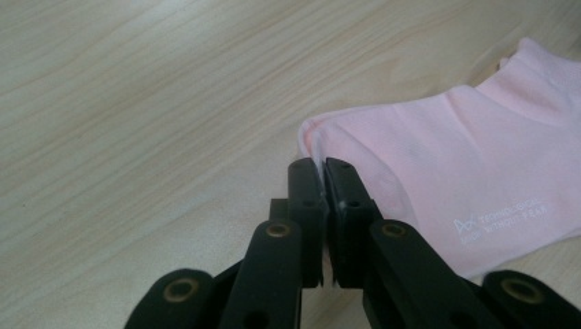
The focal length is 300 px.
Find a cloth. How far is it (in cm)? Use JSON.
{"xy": [465, 155], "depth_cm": 12.9}
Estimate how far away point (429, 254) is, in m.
0.063
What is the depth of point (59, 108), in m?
0.138
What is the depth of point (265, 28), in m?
0.163
